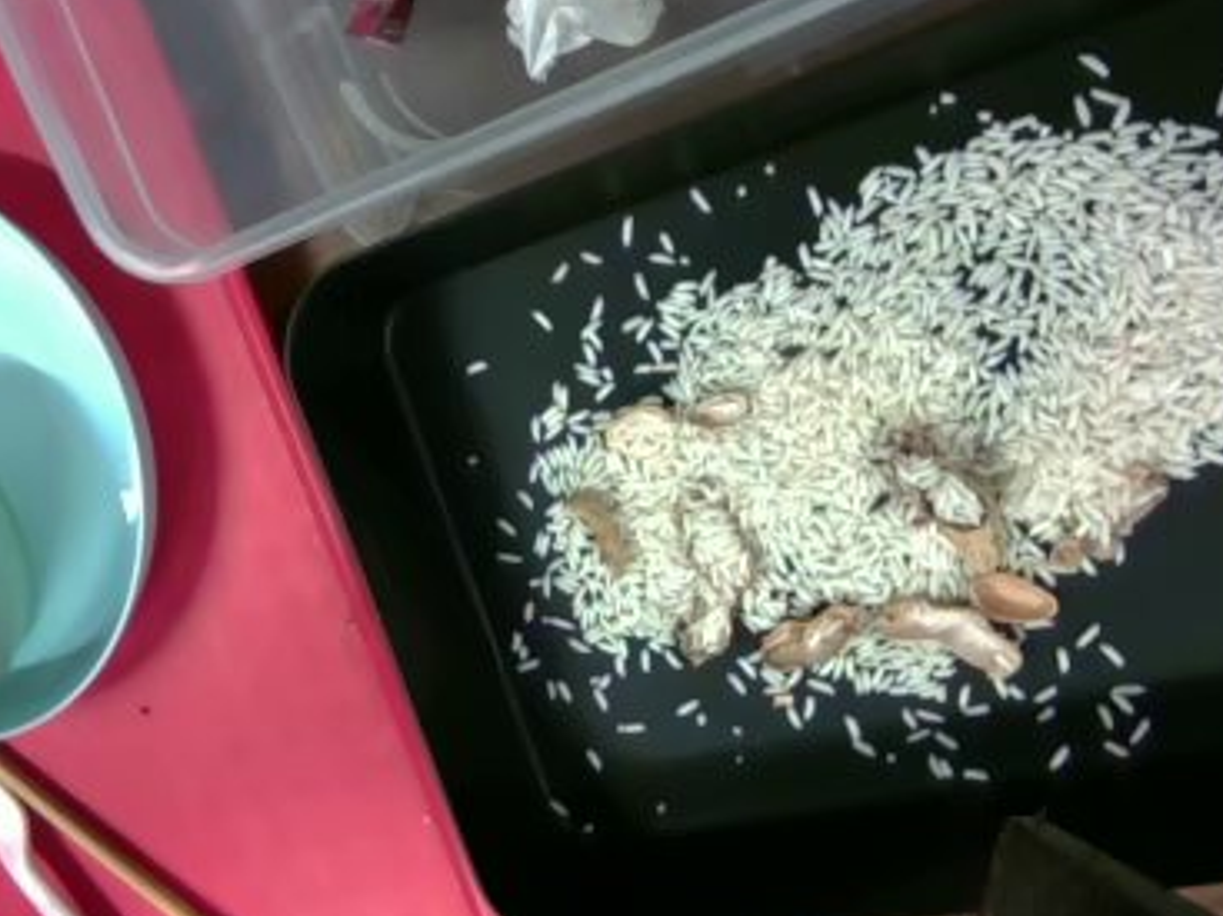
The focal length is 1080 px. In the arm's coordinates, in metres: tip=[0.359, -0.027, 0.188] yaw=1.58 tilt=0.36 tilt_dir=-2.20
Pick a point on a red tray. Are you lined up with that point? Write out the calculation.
Red tray: at (231, 751)
Spot straight below the gripper: (686, 453)
Offset right in the picture ≈ -0.136 m
Offset up in the picture ≈ -0.106 m
Picture right, in the arm's axes = (cos(yaw), sin(yaw)) = (cos(1.58), sin(1.58)) = (-0.009, 1.000)
Picture up, in the arm's axes = (-sin(yaw), cos(yaw)) = (-1.000, -0.009)
Move = offset right × picture right + offset up × picture up = -0.136 × (-0.009, 1.000) + (-0.106) × (-1.000, -0.009) = (0.107, -0.135) m
Goal = tip + move = (0.359, -0.027) + (0.107, -0.135) = (0.466, -0.162) m
Distance to move = √(0.107² + (-0.135)²) = 0.172 m
Lined up (within 0.02 m)? 0.172 ≥ 0.02, so no
